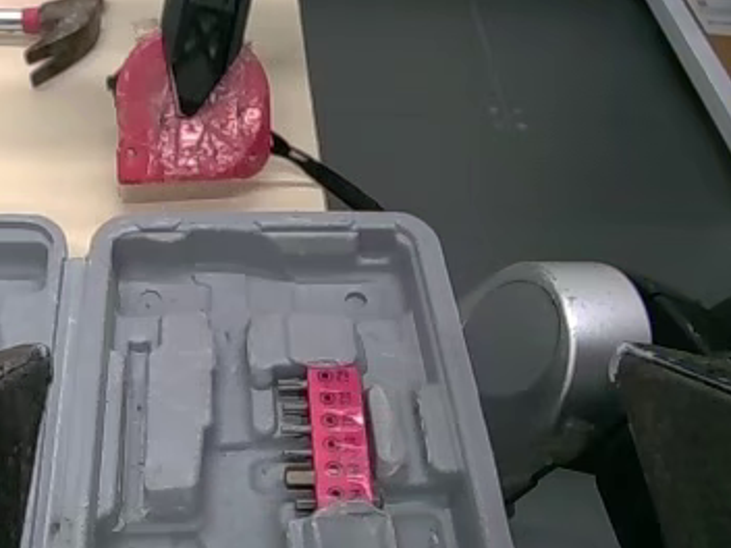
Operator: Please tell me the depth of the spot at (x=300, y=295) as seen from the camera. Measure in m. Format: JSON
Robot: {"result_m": 0.272}
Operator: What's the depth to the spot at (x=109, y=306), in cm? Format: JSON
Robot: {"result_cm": 24.9}
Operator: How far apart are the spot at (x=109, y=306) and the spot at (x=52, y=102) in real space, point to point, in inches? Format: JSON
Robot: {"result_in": 5.0}
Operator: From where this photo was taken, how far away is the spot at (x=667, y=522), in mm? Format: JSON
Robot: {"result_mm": 93}
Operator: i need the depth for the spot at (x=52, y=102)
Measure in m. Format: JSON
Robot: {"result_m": 0.332}
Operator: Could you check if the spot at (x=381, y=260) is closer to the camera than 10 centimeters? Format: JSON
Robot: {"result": false}
